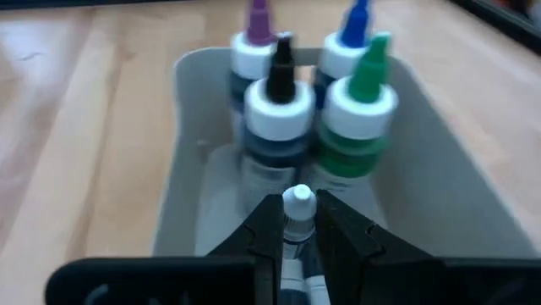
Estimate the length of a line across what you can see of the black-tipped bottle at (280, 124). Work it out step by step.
Actual size ≈ 2.8 cm
Endpoints: (245, 122), (309, 126)
Size in pixels = √((309 - 245)² + (126 - 122)²) = 64 px
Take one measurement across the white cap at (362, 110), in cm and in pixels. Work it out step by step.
Actual size ≈ 2.7 cm
Endpoints: (325, 103), (391, 116)
Size in pixels = √((391 - 325)² + (116 - 103)²) = 67 px
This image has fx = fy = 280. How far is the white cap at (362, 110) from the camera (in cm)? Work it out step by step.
Depth = focal length · actual size / size in pixels = 280 · 2.7 / 67 = 11.3 cm
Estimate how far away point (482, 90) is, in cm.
28.9
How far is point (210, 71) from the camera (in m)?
0.17
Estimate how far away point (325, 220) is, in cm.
8.5
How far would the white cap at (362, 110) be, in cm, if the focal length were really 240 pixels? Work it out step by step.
Depth = focal length · actual size / size in pixels = 240 · 2.7 / 67 = 9.7 cm
